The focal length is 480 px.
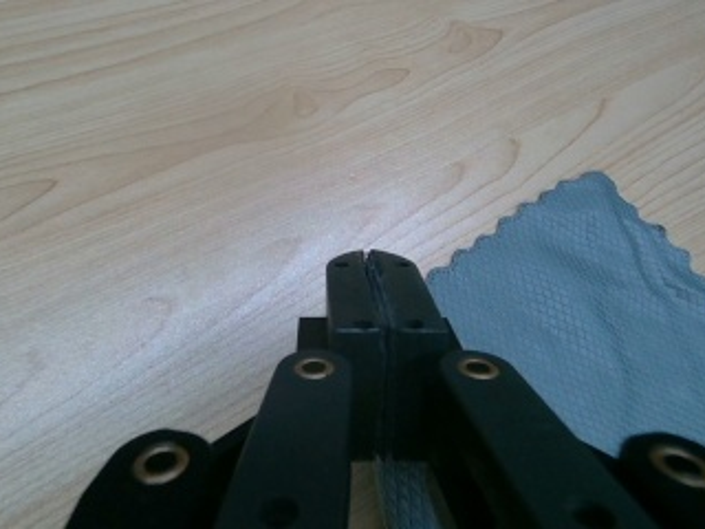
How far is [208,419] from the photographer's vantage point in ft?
0.47

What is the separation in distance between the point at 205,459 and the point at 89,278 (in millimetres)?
122

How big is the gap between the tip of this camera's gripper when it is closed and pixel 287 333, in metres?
0.06

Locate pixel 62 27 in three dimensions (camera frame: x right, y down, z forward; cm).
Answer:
(-12.9, -10.6, 20.3)

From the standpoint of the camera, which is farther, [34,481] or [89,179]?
[89,179]

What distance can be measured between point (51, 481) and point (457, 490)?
11.9 cm

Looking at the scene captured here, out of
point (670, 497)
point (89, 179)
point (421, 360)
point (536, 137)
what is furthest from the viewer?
point (536, 137)

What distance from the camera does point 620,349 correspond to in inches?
7.28

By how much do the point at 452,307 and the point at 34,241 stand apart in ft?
0.50

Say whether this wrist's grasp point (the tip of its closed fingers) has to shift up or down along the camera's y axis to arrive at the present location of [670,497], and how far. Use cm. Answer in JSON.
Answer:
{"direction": "down", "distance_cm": 1.9}

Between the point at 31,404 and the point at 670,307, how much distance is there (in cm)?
23.2

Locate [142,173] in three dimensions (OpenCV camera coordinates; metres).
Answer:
(-0.081, -0.035, 0.179)

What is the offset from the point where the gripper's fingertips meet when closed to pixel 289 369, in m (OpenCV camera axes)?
(-0.012, 0.009, -0.040)

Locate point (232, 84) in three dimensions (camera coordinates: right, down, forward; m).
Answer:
(-0.053, -0.079, 0.208)

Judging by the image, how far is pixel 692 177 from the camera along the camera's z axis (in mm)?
238

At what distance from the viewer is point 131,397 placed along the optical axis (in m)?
0.14

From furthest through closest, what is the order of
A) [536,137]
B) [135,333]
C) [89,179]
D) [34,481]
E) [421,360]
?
[536,137], [89,179], [135,333], [34,481], [421,360]

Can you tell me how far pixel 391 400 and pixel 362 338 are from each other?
0.01 meters

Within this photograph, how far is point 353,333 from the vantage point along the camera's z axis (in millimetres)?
84

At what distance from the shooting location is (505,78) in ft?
0.81

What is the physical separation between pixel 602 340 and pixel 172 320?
0.16 m

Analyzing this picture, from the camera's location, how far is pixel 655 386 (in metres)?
0.18

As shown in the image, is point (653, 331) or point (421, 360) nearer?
point (421, 360)

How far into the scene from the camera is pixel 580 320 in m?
0.19

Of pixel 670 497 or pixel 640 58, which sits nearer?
pixel 670 497

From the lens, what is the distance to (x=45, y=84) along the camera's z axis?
18.8 cm

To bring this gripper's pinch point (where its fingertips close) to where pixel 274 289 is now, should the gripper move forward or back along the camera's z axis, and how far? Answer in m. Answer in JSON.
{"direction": "forward", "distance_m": 0.055}
